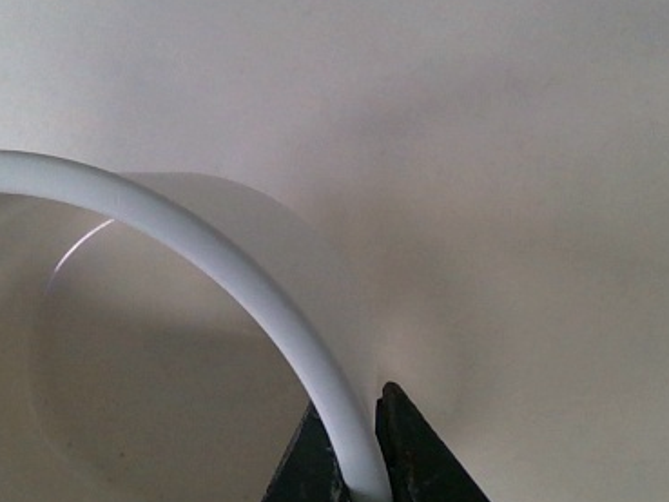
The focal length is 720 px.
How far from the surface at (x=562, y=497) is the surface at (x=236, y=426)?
around 0.080 m
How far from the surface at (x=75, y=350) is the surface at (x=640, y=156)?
around 0.138 m
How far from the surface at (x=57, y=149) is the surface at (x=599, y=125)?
around 0.140 m
